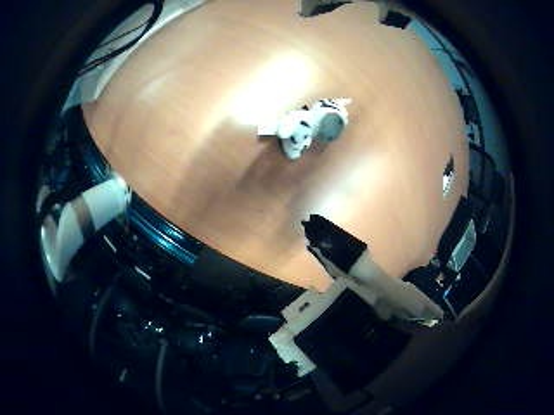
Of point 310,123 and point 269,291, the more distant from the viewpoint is point 269,291.
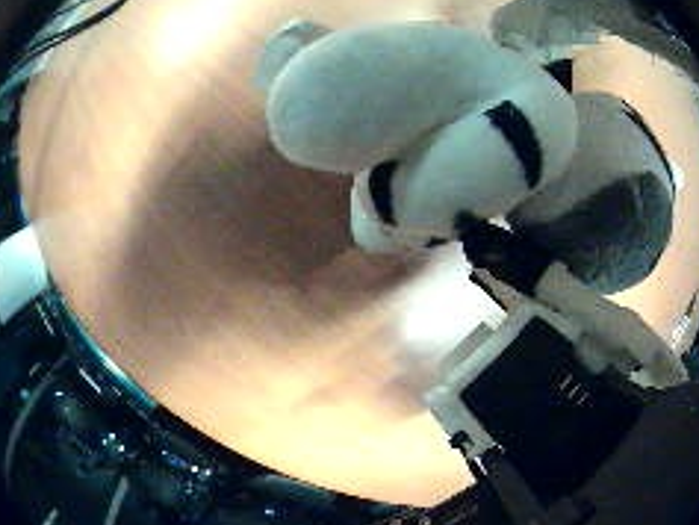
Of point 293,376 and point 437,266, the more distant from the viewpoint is point 293,376.
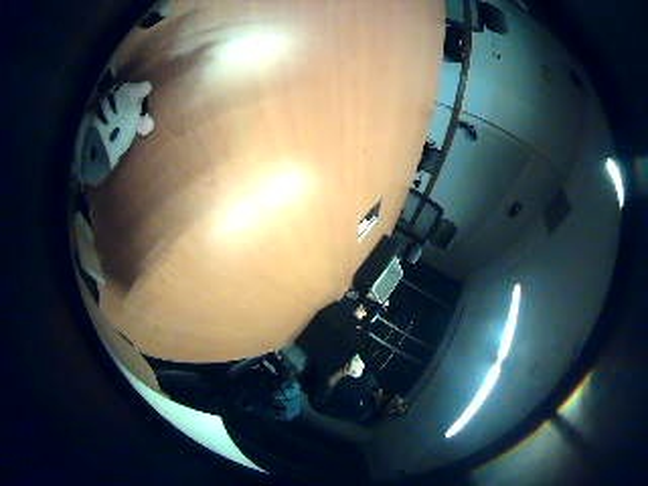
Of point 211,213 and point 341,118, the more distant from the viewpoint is point 341,118.
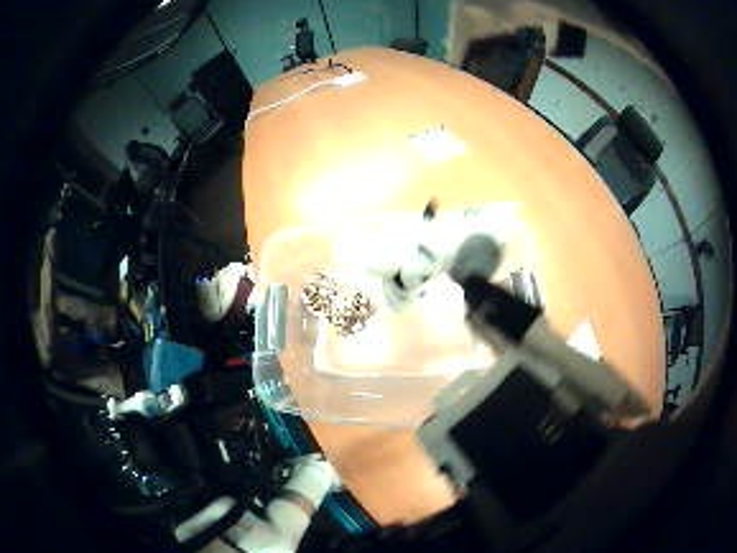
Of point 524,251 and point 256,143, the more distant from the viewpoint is point 256,143.
